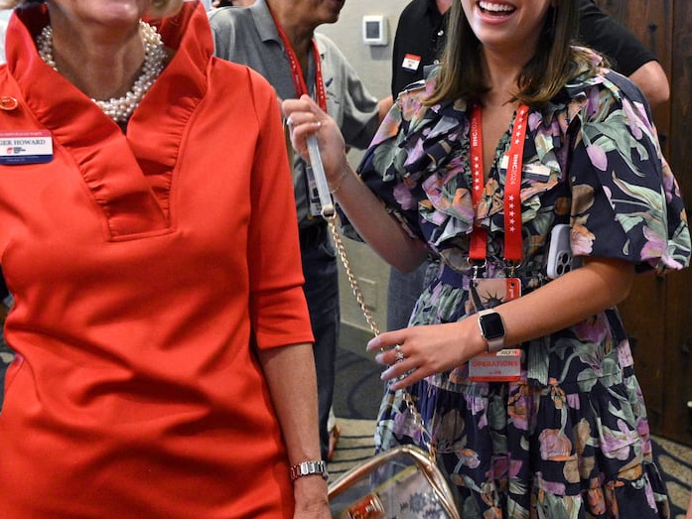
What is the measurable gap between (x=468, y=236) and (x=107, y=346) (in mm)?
626

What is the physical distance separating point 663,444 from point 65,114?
114 inches

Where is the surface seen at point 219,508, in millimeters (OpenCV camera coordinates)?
(-163, 331, 1215)

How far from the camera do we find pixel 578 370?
1437 millimetres

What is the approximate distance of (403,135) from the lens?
1573mm

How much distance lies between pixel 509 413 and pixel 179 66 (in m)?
0.77

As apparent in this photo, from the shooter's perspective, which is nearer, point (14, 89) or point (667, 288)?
point (14, 89)

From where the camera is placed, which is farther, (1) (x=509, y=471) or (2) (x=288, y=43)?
(2) (x=288, y=43)

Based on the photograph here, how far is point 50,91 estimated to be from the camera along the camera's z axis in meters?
1.17

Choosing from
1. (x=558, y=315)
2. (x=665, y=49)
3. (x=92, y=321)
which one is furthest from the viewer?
(x=665, y=49)

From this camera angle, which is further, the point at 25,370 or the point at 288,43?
the point at 288,43

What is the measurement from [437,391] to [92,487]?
0.58 meters

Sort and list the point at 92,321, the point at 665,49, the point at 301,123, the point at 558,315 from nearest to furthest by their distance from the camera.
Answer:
the point at 92,321, the point at 558,315, the point at 301,123, the point at 665,49

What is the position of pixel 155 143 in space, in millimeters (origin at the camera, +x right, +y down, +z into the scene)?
(-254, -159, 1189)

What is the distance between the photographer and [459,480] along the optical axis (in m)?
1.48

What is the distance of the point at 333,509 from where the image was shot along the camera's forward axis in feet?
4.37

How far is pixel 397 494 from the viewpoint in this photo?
1.34 metres

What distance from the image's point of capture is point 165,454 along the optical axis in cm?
117

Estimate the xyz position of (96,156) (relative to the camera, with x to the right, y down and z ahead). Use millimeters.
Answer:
(-321, -138, 1161)

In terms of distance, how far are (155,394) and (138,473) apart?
0.34ft

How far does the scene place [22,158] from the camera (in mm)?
1166

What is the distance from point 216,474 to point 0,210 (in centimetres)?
45

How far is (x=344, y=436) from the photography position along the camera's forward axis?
355 cm
